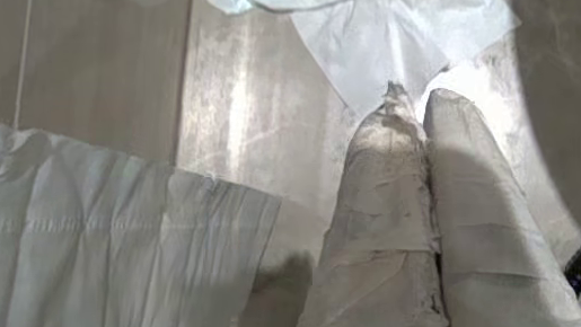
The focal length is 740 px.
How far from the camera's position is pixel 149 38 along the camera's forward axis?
1.829ft

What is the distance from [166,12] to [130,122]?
105mm

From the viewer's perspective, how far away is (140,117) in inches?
22.02

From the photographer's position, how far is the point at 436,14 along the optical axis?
2.047 feet

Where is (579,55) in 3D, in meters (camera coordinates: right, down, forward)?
(0.247, -0.091, 0.604)

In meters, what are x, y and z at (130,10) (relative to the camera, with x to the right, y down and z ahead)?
(-0.109, -0.105, 0.517)

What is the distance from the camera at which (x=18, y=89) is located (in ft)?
1.240

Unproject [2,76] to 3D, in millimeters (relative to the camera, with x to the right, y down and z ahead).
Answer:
(-137, -42, 362)

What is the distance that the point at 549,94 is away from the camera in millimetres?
604

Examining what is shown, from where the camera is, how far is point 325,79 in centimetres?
63.5

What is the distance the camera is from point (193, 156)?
64.4cm

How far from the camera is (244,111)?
63.9 centimetres

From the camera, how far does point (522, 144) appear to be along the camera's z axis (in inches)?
23.62

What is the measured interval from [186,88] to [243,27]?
0.237ft

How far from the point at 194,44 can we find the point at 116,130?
0.157m
